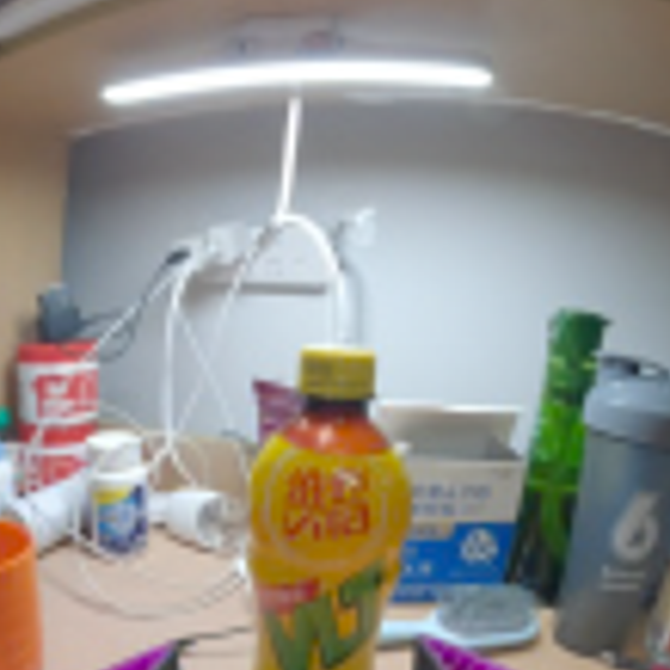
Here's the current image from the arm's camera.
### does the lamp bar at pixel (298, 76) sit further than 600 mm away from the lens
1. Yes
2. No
2

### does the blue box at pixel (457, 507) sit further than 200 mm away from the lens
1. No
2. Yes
2

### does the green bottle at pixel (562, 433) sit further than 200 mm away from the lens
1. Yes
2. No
1

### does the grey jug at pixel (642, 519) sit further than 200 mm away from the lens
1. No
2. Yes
2

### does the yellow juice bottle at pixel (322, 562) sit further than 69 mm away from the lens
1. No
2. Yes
2

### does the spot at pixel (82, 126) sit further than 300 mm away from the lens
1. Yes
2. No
1

